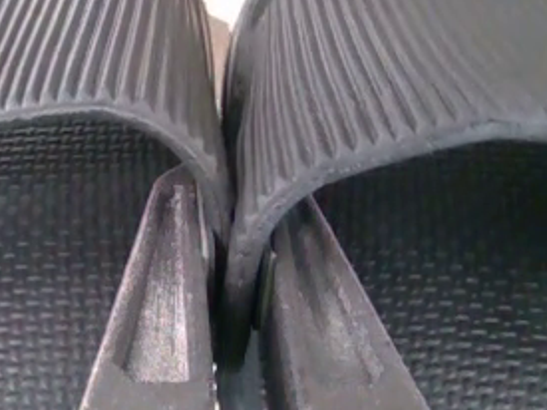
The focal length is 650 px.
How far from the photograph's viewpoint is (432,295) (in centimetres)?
12.4

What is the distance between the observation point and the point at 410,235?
0.420 ft

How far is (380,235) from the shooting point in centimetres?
12.7

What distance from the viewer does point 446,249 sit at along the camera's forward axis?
0.421 ft
